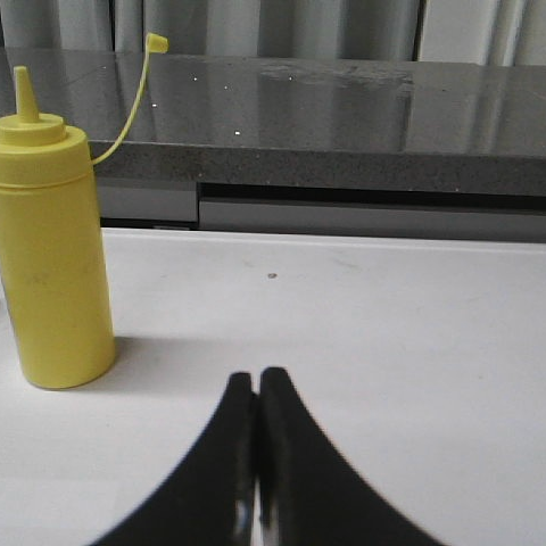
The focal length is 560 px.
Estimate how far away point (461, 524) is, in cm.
29.0
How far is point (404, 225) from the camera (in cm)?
59.9
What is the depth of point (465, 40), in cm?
107.0
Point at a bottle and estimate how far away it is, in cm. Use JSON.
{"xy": [34, 159], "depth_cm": 30.1}
